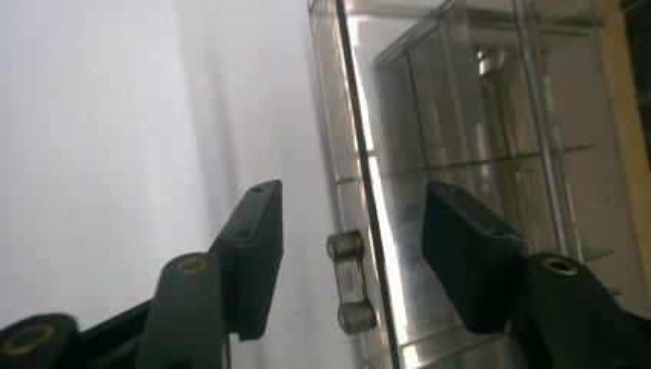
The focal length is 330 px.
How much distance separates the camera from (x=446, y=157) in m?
0.179

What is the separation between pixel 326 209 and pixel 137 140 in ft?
0.356

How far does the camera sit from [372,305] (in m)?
0.120

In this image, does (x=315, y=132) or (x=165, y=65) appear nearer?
(x=165, y=65)

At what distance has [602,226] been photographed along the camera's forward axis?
0.726ft

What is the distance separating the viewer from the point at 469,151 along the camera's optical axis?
0.540 ft

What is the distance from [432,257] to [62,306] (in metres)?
0.162

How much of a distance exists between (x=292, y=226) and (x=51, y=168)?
0.119 meters

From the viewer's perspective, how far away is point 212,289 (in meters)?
0.060

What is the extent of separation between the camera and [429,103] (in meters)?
0.185

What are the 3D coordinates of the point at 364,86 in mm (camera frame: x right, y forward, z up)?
(27, 223, 65)

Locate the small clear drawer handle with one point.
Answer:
[350,283]

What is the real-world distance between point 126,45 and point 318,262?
0.155 meters

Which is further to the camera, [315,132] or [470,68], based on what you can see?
[315,132]

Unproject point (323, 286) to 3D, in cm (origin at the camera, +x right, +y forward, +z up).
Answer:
(-0.1, 19.8, -6.1)

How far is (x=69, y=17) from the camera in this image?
16.1 centimetres

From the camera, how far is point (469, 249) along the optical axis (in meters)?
0.076

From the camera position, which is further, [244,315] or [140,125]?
[140,125]
